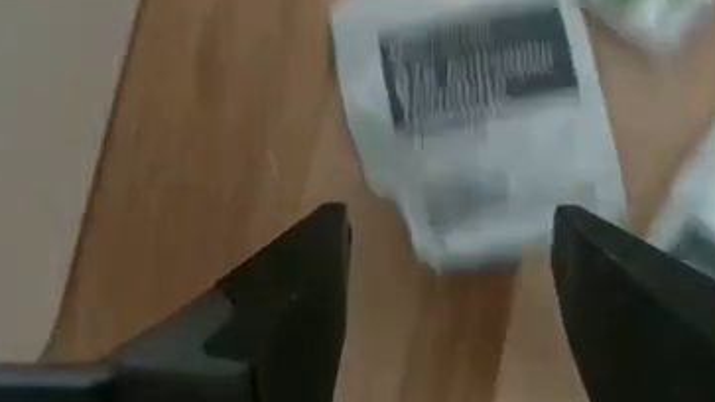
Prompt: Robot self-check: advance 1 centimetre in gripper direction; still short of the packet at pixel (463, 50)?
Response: Yes.

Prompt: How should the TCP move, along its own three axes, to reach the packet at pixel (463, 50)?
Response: Right 0.2 centimetres, up 2.7 centimetres and forward 2.7 centimetres.

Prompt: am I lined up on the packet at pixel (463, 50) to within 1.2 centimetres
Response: No.

